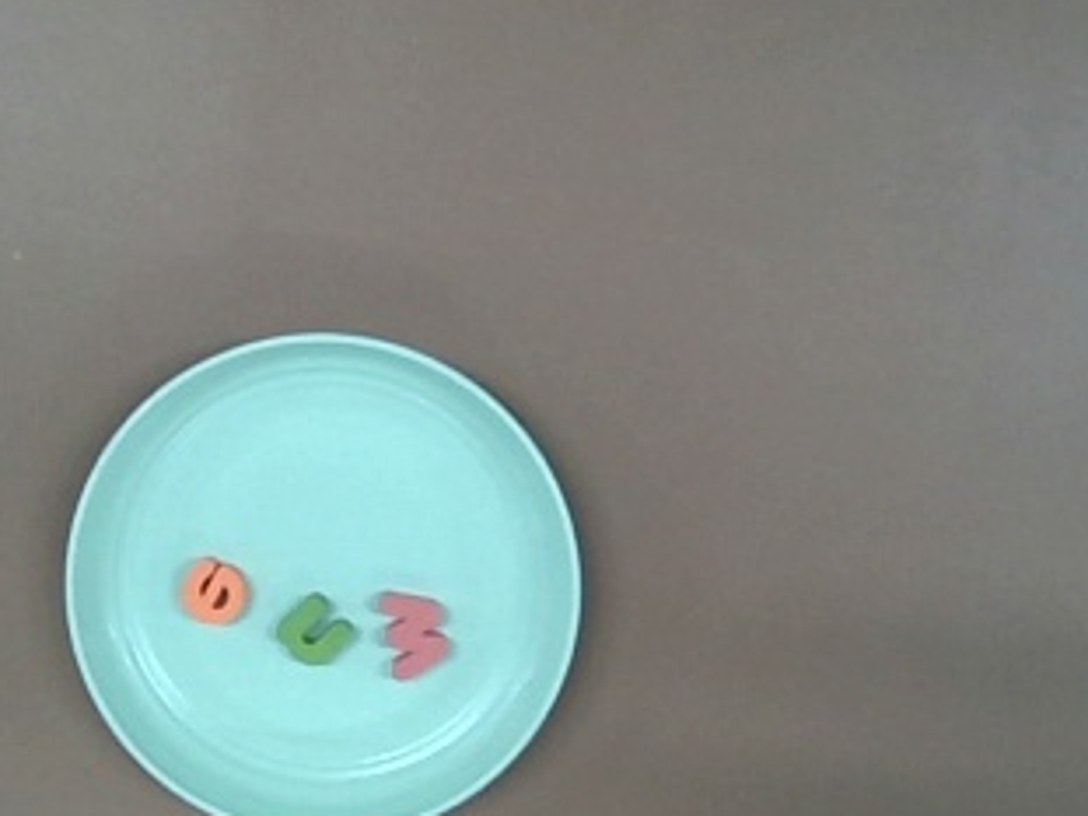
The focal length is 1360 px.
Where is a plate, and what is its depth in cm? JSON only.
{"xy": [337, 467], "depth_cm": 53.5}
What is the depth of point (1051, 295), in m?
0.53
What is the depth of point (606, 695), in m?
0.55
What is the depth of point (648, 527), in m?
0.54
